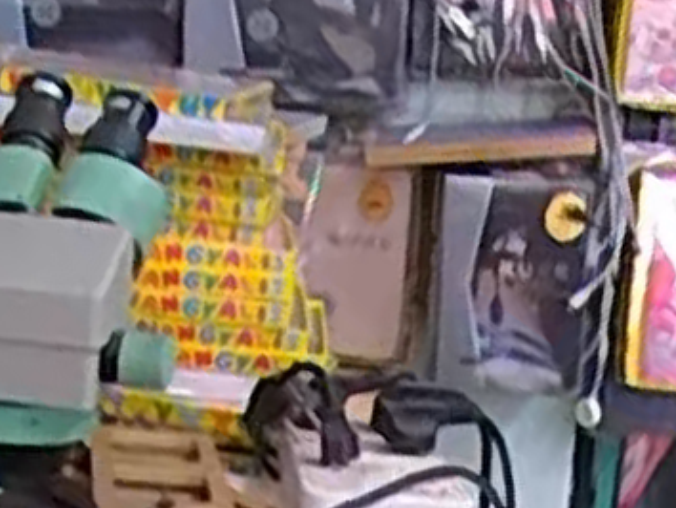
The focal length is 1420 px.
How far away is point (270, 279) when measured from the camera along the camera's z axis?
1.029 m

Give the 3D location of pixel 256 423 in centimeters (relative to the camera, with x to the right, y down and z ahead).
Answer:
(-5.4, 11.2, 94.9)

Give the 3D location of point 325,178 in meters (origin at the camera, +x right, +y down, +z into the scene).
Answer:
(-0.013, -0.076, 1.437)

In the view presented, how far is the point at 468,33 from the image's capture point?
4.661ft

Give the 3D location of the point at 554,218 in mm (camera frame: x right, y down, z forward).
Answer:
(210, -35, 1404)

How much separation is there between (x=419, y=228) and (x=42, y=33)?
0.430 metres

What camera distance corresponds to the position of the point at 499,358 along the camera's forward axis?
1460 mm

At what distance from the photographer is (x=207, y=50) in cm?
136.5

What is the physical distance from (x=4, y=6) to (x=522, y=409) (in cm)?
66.6

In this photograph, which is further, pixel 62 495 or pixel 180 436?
pixel 180 436

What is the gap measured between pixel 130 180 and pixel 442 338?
2.139 feet

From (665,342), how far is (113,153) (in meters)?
0.764

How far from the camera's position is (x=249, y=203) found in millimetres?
1039

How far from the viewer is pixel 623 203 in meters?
1.406

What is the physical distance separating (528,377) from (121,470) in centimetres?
71.8

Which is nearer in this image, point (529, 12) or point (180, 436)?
point (180, 436)

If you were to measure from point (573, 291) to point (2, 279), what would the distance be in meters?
0.749

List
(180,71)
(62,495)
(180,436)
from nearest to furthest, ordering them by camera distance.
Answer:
(62,495) → (180,436) → (180,71)

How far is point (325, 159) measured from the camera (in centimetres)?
142.7

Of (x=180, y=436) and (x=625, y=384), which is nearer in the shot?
(x=180, y=436)

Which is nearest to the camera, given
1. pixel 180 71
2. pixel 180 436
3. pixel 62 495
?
pixel 62 495

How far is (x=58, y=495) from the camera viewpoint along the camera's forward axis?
815 mm

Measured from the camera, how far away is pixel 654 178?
4.592 feet
